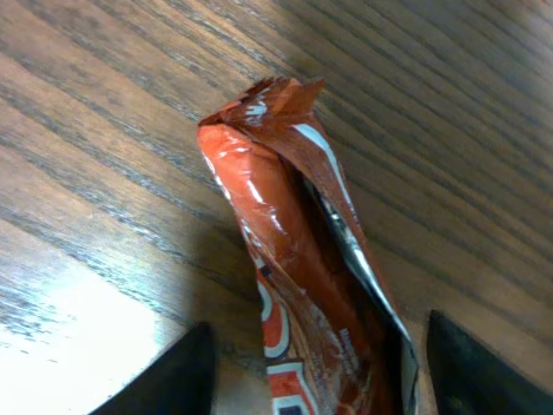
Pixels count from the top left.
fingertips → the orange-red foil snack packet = 22 mm.
